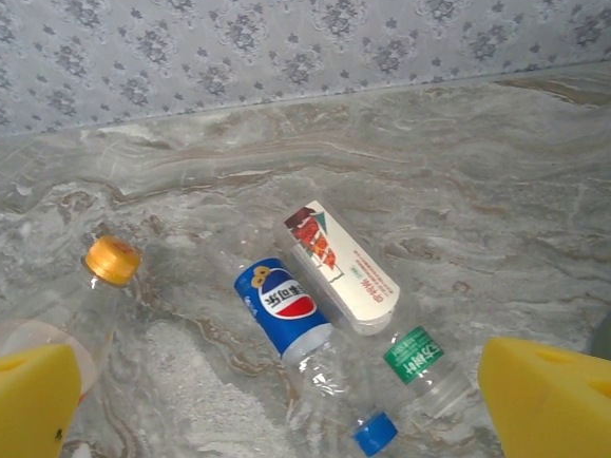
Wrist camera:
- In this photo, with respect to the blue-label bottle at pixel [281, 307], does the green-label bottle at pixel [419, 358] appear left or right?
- Right
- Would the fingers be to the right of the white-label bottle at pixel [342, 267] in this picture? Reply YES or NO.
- NO
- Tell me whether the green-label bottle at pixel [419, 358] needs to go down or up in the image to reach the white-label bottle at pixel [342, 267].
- Up
